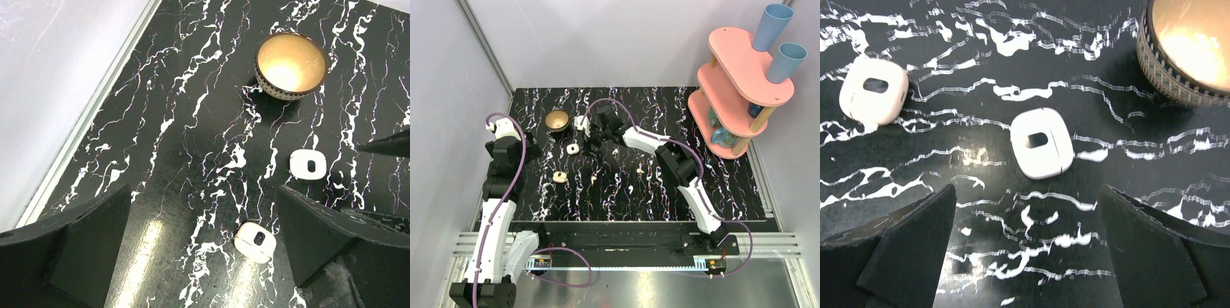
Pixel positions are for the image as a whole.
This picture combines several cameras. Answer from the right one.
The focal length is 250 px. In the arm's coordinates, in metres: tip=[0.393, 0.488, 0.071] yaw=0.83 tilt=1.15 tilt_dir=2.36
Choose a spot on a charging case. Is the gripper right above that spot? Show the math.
Charging case: at (1041, 142)
Going straight down, the gripper lands at: (1019, 199)
Gap right in the picture ≈ 0.016 m
Gap up in the picture ≈ 0.040 m
Picture right, in the arm's axes = (cos(yaw), sin(yaw)) = (cos(0.83), sin(0.83)) = (0.675, 0.738)
Picture up, in the arm's axes = (-sin(yaw), cos(yaw)) = (-0.738, 0.675)
Move = gap right × picture right + gap up × picture up = 0.016 × (0.675, 0.738) + 0.040 × (-0.738, 0.675) = (-0.019, 0.039) m
Target = tip + move = (0.393, 0.488) + (-0.019, 0.039) = (0.374, 0.527) m
Distance to move = √((-0.019)² + 0.039²) = 0.043 m
Lined up (within 0.02 m)? 0.043 ≥ 0.02, so no
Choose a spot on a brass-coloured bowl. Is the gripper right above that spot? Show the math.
Brass-coloured bowl: at (1191, 51)
Going straight down, the gripper lands at: (1019, 199)
Gap right in the picture ≈ 0.154 m
Gap up in the picture ≈ 0.130 m
Picture right, in the arm's axes = (cos(yaw), sin(yaw)) = (cos(0.83), sin(0.83)) = (0.675, 0.738)
Picture up, in the arm's axes = (-sin(yaw), cos(yaw)) = (-0.738, 0.675)
Move = gap right × picture right + gap up × picture up = 0.154 × (0.675, 0.738) + 0.130 × (-0.738, 0.675) = (0.008, 0.201) m
Target = tip + move = (0.393, 0.488) + (0.008, 0.201) = (0.401, 0.689) m
Distance to move = √(0.008² + 0.201²) = 0.201 m
Lined up (within 0.02 m)? 0.201 ≥ 0.02, so no
